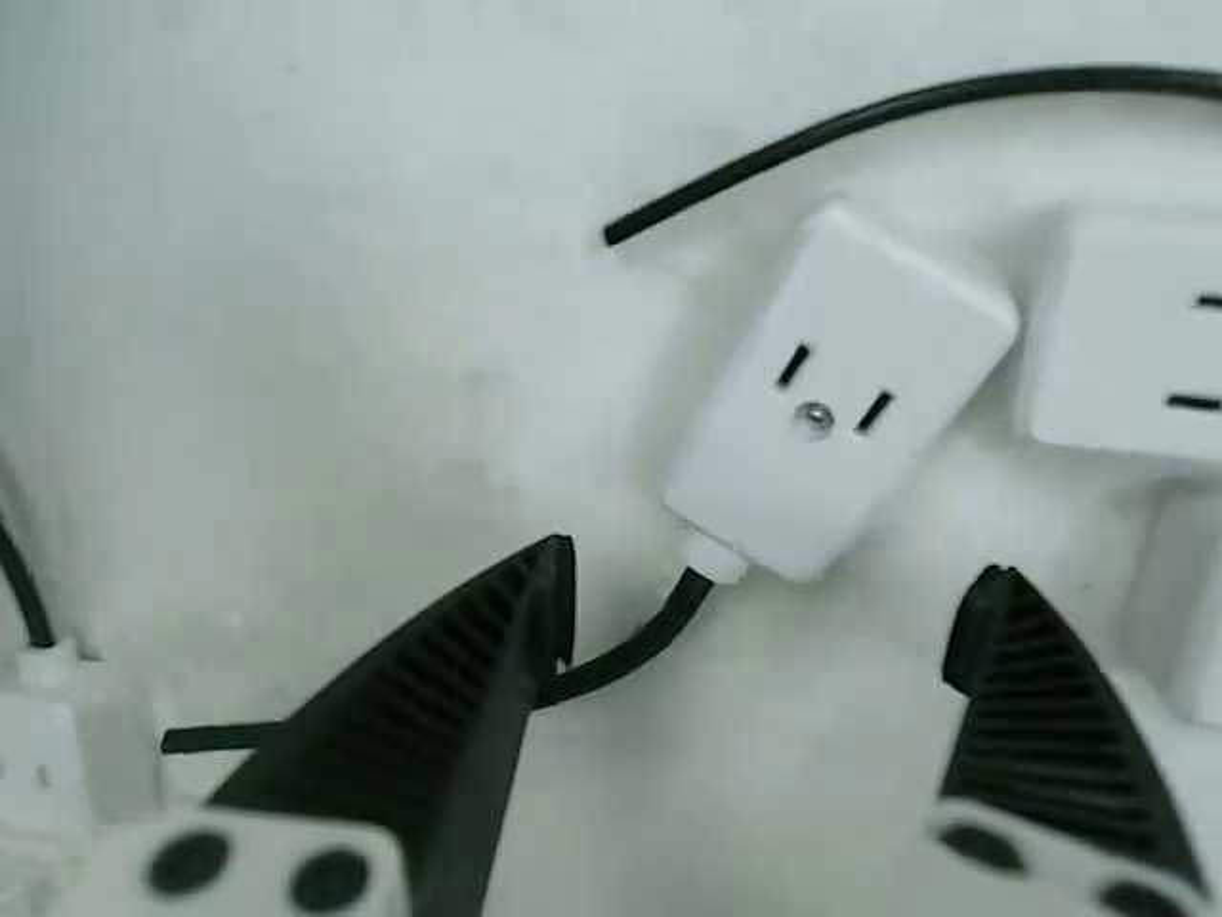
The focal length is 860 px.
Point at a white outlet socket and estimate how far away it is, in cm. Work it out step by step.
Pixel: (841, 392)
Endpoints: (752, 560), (925, 256)
Size in pixels = √((925 - 752)² + (560 - 256)²) = 350 px
Physical size ≈ 5.4 cm
Distance from the camera = focal length · physical size / size in pixels = 860 · 5.4 / 350 = 13.3 cm
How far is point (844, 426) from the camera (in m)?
0.130
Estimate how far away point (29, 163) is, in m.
0.174
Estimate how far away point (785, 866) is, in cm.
17.3
